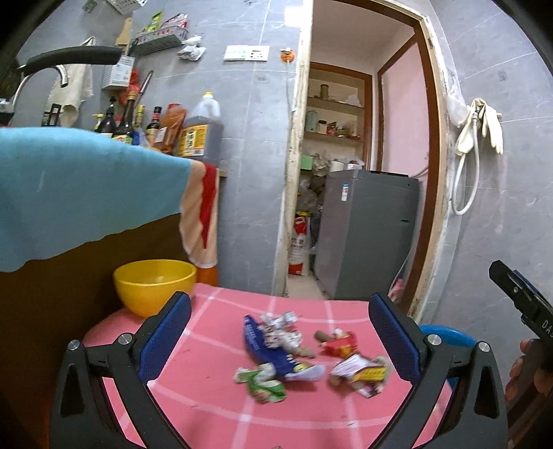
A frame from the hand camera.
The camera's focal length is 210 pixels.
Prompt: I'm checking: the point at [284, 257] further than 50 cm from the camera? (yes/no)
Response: yes

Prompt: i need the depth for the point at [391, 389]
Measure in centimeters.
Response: 17.3 cm

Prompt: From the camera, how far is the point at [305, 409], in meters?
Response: 0.160 m

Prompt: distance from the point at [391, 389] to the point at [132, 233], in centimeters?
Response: 42.1 cm

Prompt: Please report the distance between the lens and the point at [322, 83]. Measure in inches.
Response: 70.6 in

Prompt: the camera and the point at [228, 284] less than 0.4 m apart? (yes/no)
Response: no

